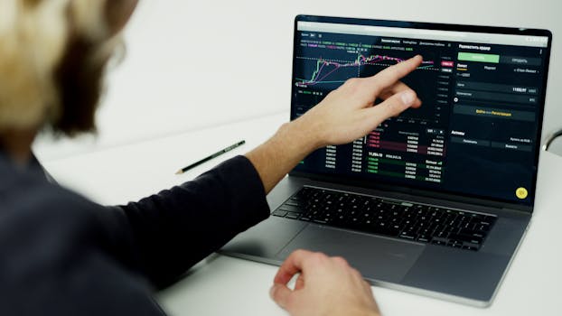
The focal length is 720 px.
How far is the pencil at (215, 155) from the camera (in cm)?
154.8
